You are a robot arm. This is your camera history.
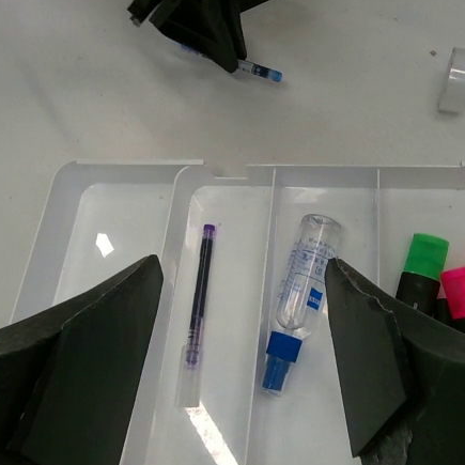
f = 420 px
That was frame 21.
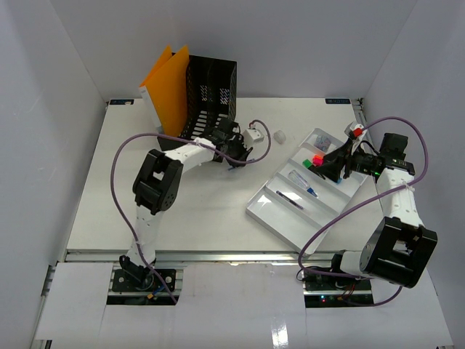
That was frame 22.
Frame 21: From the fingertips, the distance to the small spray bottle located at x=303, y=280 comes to 15.5 cm.
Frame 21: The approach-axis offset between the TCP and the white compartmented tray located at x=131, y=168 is 18.5 cm.
